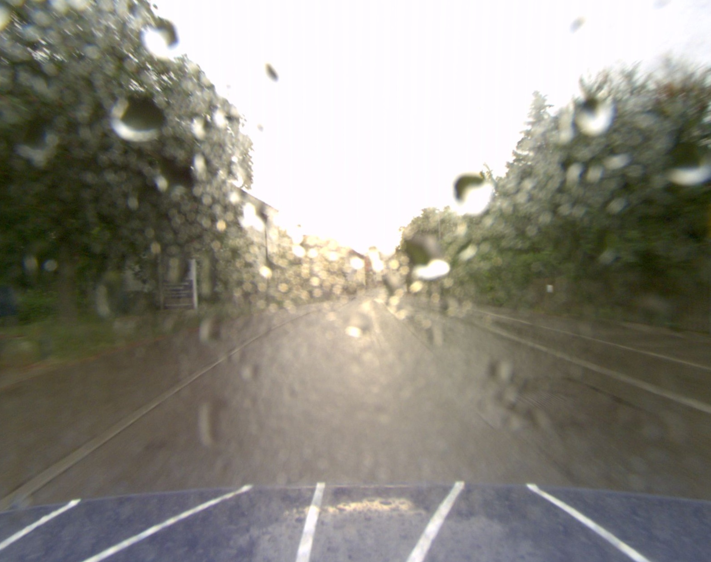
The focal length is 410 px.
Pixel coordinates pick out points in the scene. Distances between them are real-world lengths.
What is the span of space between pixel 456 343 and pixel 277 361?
14.7 feet

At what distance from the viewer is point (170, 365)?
286 inches

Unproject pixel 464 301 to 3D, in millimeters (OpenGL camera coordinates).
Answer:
(7046, -1376, -27992)

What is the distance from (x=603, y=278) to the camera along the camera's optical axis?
1162 cm

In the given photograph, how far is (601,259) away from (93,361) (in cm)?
1036

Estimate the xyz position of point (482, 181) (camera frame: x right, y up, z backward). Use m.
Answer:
(10.78, 8.71, -36.83)

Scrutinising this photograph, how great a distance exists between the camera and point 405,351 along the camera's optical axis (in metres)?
9.14

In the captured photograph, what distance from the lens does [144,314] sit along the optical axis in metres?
14.9

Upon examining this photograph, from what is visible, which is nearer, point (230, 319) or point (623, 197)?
point (623, 197)

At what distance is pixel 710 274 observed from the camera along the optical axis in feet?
27.8

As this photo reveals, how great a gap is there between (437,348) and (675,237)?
5.27m

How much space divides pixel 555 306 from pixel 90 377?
13871 millimetres

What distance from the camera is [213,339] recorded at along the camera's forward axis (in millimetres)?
10309

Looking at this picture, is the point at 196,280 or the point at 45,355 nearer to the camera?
the point at 45,355

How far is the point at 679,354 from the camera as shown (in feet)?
27.1

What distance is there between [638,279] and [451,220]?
210 ft

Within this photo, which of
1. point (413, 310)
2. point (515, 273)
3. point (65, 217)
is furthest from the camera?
point (413, 310)

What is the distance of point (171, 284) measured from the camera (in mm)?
13199

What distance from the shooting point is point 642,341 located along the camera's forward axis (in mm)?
9699

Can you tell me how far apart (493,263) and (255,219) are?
13870mm

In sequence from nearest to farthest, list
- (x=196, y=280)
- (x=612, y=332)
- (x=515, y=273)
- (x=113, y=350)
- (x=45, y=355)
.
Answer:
(x=45, y=355) → (x=113, y=350) → (x=612, y=332) → (x=196, y=280) → (x=515, y=273)

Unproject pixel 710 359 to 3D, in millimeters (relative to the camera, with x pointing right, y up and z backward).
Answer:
(6217, -1376, -7856)

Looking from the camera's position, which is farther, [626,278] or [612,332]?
[612,332]
